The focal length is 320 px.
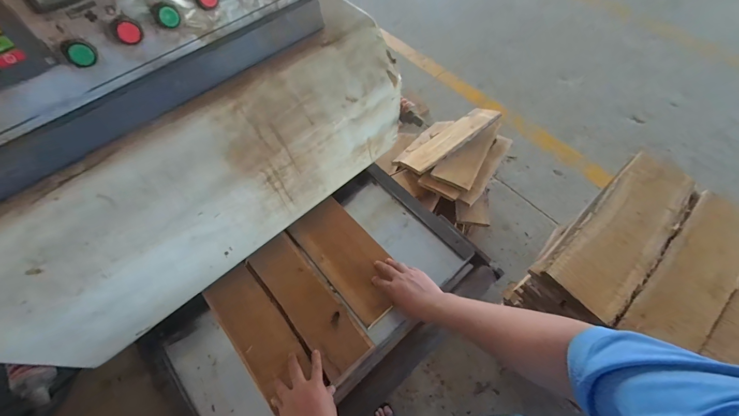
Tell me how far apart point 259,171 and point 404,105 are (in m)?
0.36

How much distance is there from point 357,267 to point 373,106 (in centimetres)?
34.3

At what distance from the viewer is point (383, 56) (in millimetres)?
594

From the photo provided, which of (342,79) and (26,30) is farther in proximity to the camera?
(342,79)

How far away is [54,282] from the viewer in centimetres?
41.6

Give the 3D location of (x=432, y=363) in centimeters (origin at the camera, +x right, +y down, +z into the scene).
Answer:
(26.3, 65.2, 133.4)

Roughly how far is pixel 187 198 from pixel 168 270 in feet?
0.45

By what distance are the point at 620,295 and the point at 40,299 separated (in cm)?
105.3

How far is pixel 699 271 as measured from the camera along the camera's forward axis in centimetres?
75.4

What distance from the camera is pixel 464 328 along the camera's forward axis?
0.51 meters

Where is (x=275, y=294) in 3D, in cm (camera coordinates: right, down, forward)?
(-20.5, 18.7, 69.0)

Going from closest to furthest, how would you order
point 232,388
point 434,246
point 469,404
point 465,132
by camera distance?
1. point 232,388
2. point 434,246
3. point 469,404
4. point 465,132

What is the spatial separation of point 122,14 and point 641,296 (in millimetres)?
1076

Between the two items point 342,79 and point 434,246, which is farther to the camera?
point 434,246

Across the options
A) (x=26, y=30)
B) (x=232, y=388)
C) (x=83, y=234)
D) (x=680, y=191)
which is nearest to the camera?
(x=26, y=30)

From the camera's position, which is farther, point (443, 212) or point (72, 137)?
point (443, 212)

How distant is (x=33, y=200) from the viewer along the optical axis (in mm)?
406

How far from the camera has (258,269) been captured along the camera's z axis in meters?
0.72

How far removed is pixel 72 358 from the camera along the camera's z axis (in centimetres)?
48.7

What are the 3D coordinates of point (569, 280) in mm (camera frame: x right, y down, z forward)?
(466, 168, 742)

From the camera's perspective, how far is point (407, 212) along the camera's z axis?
0.81 metres

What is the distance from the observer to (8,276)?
0.39m

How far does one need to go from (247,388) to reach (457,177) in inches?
45.87
